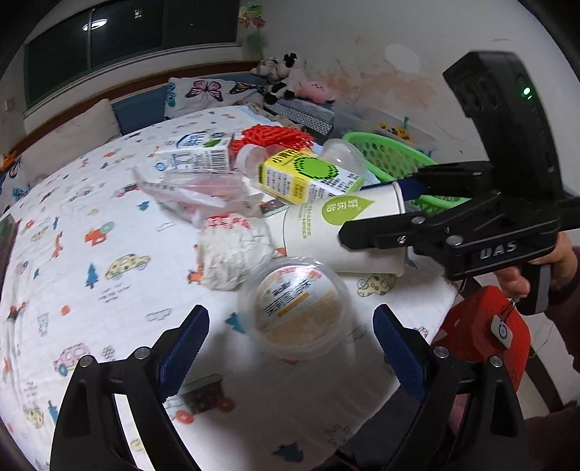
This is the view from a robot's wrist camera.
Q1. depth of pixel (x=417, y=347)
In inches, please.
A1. 2.8 in or so.

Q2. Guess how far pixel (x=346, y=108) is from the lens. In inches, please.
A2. I'd estimate 35.6 in.

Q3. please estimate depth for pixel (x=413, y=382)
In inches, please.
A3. About 2.5 in from the camera.

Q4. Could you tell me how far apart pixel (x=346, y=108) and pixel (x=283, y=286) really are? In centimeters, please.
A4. It's about 106.6 cm.

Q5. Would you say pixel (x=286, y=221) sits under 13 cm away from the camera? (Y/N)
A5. N

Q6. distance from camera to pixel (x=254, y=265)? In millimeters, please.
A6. Close to 154 mm.

